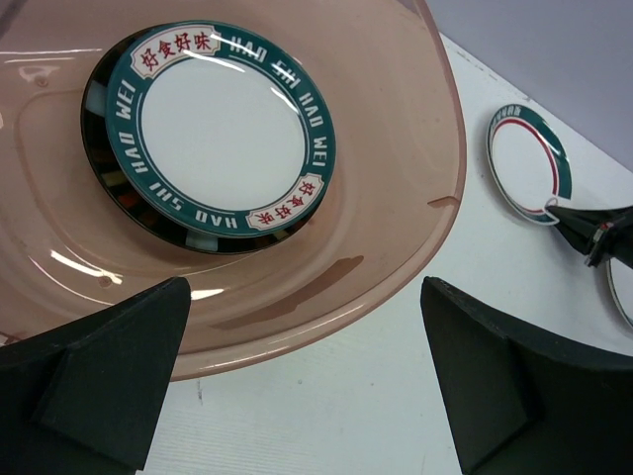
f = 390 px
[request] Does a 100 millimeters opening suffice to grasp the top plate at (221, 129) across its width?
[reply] no
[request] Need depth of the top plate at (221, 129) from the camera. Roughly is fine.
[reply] around 341 millimeters
